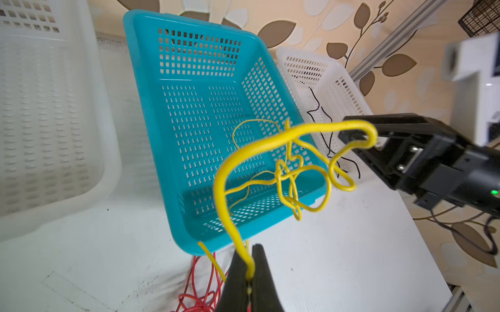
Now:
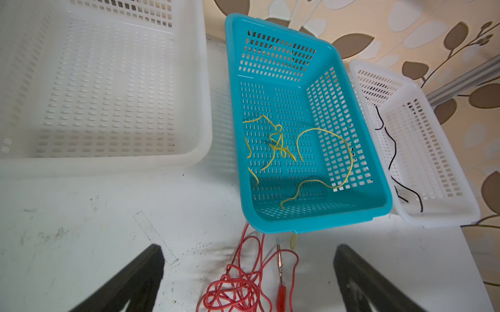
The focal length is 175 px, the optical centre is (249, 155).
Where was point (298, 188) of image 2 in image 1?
[248, 185]
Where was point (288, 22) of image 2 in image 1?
[208, 14]
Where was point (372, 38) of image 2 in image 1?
[294, 24]
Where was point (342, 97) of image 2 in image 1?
[274, 87]
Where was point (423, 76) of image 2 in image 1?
[345, 55]
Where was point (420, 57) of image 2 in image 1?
[338, 37]
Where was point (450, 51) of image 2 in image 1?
[360, 29]
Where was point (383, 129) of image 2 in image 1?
[319, 108]
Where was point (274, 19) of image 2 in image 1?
[191, 13]
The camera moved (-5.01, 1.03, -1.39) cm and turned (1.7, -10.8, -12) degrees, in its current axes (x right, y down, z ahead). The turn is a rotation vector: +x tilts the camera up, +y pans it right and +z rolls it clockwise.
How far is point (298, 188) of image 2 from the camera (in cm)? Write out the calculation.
Same point in image 1: (248, 185)
Lens distortion: small
With the camera's turn undone = (248, 185) rotated by (-1.7, 10.8, 12) degrees = (274, 193)
Parallax in x = 274 - 298 = -24 px
Pixels from centre = 274 - 249 = 25 px
Depth = (focal length * move right - pixels from centre * move ahead) / parallax = (175 * (-5.01) - 25 * (-1.39)) / (-24) = (-876.75 - (-34.75)) / (-24) = -842 / (-24) = 35.1 cm
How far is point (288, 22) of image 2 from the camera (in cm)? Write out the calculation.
Same point in image 1: (208, 14)
Lens distortion: small, but non-square pixels can throw off triangulation
Estimated depth: about 42.2 cm
